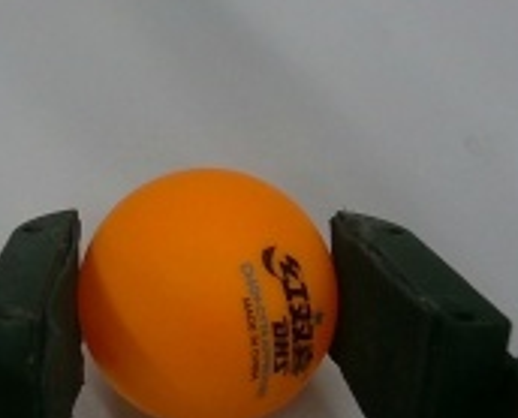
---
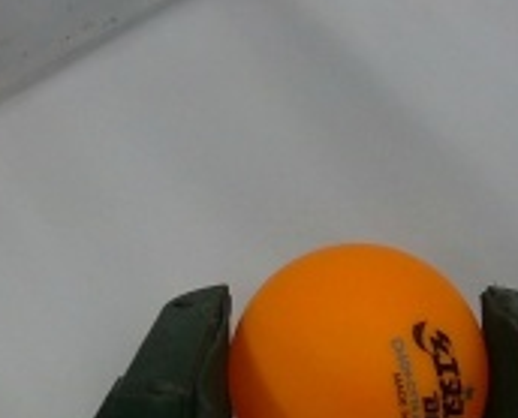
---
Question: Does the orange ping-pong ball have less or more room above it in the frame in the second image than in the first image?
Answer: More

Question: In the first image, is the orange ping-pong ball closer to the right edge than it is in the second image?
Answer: No

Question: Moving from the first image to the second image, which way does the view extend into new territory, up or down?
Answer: Up

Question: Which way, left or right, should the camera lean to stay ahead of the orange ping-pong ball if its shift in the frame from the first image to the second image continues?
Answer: Right

